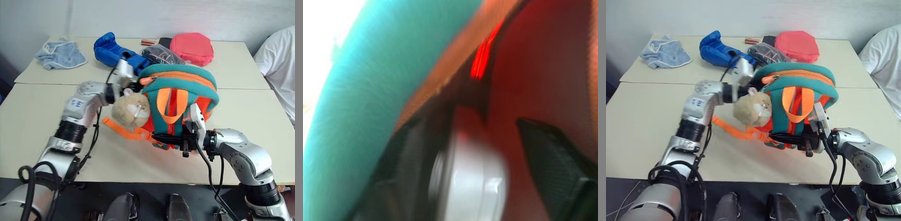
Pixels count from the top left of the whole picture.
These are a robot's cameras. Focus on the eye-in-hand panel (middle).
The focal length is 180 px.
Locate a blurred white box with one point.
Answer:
(466, 184)

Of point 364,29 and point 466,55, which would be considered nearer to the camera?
point 364,29

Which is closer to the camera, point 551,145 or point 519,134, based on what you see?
point 551,145

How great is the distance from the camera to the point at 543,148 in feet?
0.247

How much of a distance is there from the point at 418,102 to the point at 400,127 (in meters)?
0.012

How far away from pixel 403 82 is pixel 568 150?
0.210ft

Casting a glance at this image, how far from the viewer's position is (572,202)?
6.1cm

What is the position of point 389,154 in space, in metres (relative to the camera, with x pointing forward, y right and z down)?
(0.063, -0.021, 0.015)

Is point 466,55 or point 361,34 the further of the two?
point 466,55

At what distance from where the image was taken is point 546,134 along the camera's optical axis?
0.073 m

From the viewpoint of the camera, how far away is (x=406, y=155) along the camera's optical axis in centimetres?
6.5

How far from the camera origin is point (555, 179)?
0.069 meters

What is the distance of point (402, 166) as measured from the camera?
62mm

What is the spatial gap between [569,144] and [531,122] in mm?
21

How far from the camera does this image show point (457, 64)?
0.235 feet

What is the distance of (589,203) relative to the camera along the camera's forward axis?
0.058 m

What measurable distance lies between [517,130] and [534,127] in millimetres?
19

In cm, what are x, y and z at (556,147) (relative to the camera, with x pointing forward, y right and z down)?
(6.8, 4.0, 1.4)
